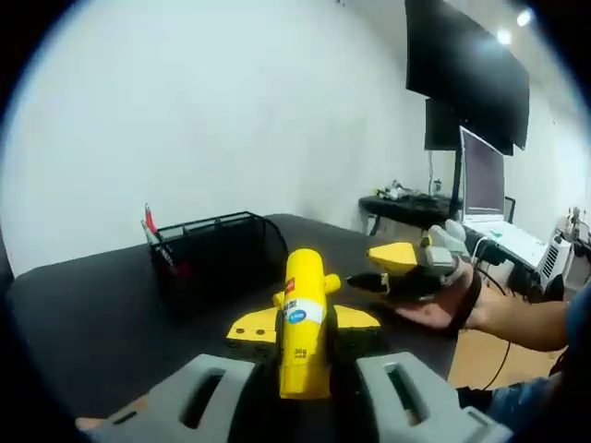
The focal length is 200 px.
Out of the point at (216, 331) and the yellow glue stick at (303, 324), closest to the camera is the yellow glue stick at (303, 324).
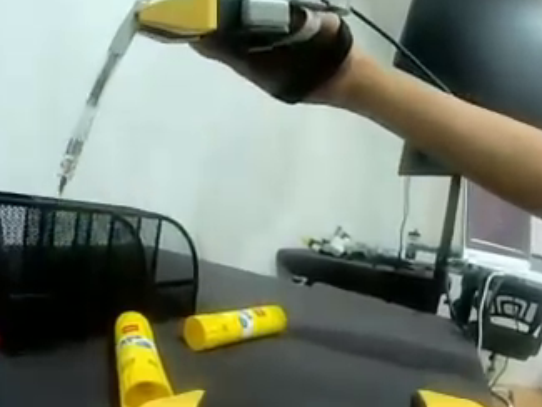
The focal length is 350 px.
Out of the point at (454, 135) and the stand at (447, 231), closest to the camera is the point at (454, 135).
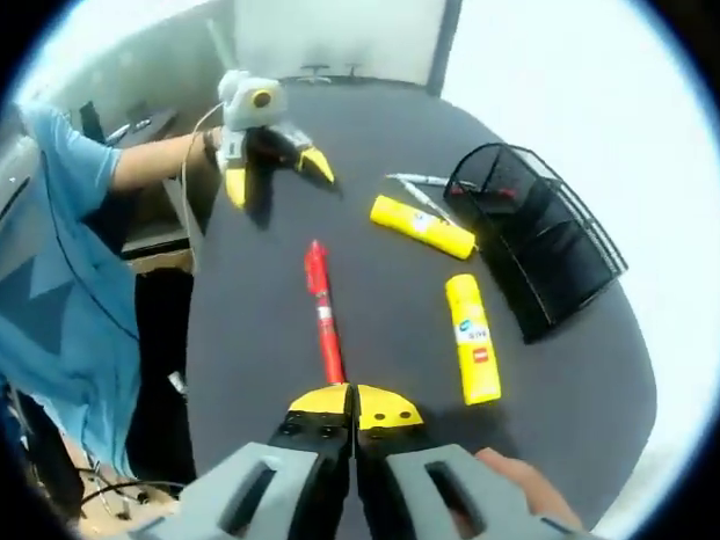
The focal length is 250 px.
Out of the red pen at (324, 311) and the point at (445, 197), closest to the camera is the red pen at (324, 311).
